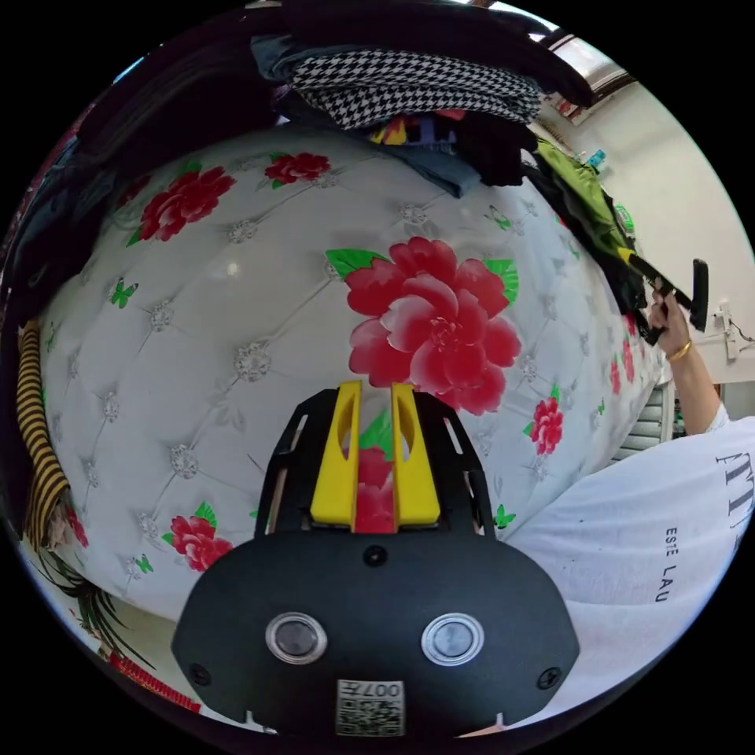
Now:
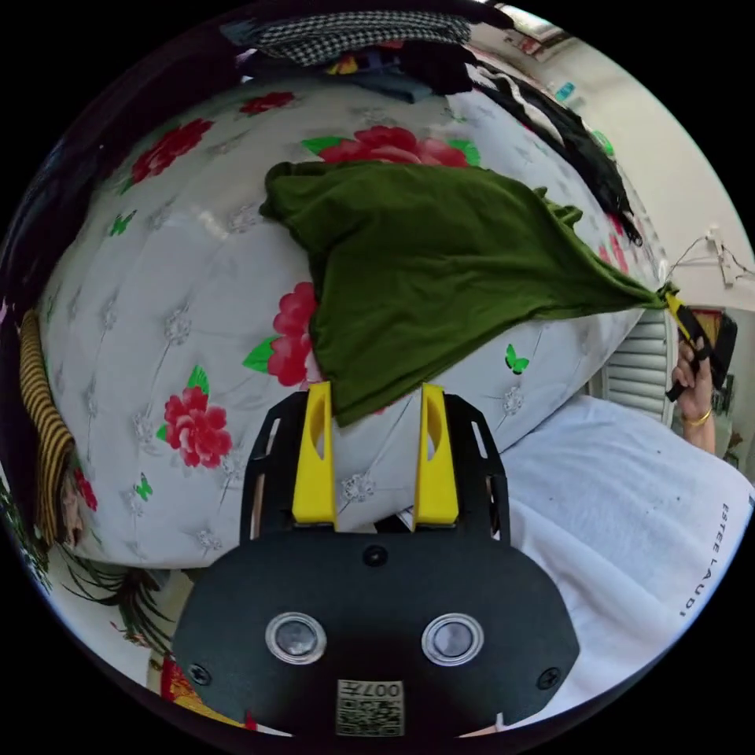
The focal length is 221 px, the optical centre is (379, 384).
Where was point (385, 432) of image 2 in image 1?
hidden
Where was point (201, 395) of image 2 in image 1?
[209, 527]
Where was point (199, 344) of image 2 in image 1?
[207, 486]
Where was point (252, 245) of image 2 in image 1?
[262, 401]
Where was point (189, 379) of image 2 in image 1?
[198, 511]
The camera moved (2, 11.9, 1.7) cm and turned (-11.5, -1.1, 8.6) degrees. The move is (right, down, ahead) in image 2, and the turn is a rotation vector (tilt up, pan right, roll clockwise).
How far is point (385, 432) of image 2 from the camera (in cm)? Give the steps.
Match in image 1: hidden, so can't triangulate
Depth ≈ 19.6 cm
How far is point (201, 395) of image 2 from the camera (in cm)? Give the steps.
Match in image 1: (209, 527)
Lens distortion: too large to triangulate
Depth ≈ 16.3 cm
